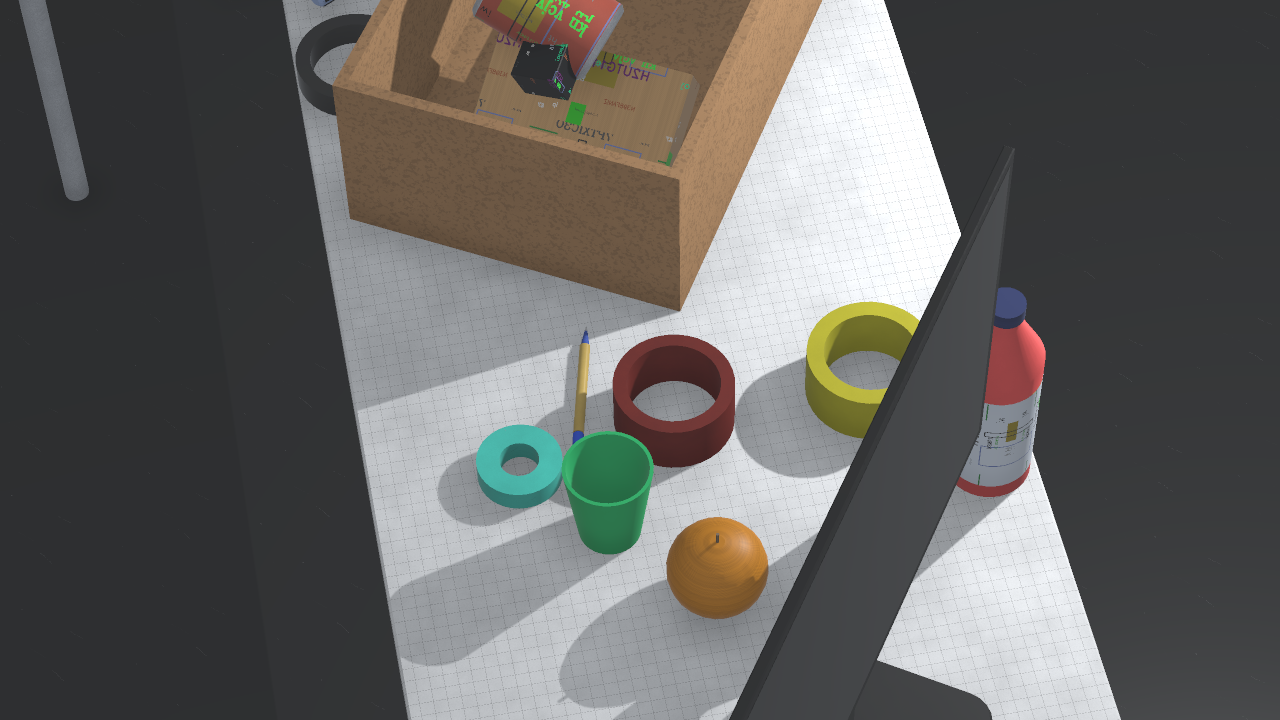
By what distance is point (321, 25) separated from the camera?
9.399 ft

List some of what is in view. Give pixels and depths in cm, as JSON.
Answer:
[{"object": "cup", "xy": [608, 489], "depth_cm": 256.3}]

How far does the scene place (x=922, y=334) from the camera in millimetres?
2109

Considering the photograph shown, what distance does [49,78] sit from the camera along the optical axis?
361.6cm

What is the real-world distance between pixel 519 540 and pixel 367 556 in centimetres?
94.2

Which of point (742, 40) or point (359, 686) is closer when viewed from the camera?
point (742, 40)

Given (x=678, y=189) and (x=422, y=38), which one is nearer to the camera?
(x=678, y=189)

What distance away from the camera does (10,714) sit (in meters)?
3.364

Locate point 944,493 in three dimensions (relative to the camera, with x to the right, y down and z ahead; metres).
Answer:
(0.226, 0.099, 2.392)

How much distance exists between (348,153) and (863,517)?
29.76 inches

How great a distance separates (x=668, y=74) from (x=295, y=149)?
116.2 cm

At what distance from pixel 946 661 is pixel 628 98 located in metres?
0.582

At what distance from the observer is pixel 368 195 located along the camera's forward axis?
272.5 cm

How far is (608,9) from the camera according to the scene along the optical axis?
2.701 metres

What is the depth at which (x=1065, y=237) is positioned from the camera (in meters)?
3.731

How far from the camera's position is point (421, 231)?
2.738 m

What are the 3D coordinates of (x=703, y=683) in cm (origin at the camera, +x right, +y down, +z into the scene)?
(4.9, 24.8, 247.6)

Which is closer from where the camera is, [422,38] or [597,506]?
[597,506]
